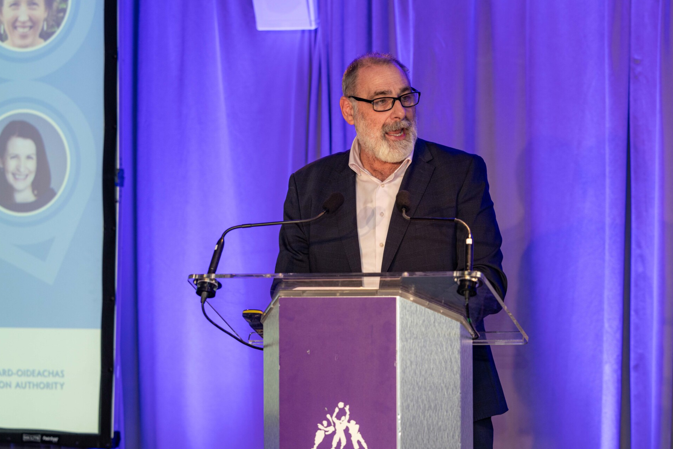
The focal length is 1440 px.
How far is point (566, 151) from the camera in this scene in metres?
5.65

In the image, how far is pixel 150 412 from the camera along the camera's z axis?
639 cm

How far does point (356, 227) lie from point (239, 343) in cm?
200

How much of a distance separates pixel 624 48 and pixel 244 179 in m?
1.78

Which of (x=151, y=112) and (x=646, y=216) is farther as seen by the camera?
(x=151, y=112)

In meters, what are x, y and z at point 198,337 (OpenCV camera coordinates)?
(-0.61, 0.50, 6.34)

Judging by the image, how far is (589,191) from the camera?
5.58m

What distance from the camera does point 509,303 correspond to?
5.79m

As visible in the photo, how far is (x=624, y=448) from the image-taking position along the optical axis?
543cm

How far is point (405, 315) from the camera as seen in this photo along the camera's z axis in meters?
2.75

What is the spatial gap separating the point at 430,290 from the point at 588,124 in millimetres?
2910

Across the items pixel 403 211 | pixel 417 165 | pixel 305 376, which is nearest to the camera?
pixel 305 376

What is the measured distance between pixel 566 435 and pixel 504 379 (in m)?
0.36

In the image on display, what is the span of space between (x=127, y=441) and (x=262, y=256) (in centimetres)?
104

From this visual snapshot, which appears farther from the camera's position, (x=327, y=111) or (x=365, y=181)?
(x=327, y=111)

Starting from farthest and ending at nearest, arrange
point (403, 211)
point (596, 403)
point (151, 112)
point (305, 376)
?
point (151, 112), point (596, 403), point (403, 211), point (305, 376)

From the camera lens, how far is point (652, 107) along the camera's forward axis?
5.48m

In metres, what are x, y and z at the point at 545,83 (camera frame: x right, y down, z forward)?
(0.84, -0.57, 5.77)

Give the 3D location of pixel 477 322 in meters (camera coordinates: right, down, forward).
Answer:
(0.32, 0.22, 3.25)

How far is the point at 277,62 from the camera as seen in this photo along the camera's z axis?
6.36 meters

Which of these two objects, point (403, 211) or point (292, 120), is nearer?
point (403, 211)

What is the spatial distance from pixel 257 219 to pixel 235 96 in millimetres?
573

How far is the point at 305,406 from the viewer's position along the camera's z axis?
2.80 m
